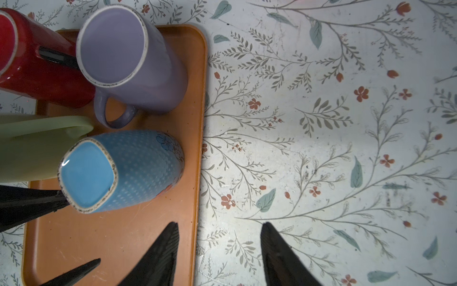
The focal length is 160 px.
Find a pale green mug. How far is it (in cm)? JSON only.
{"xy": [37, 139], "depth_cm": 18.5}
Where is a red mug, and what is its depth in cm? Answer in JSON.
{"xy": [42, 79], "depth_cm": 18.4}
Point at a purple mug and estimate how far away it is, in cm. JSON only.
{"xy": [134, 68], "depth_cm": 14.3}
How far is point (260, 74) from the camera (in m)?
0.213
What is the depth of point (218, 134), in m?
0.218
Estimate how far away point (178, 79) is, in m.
0.197
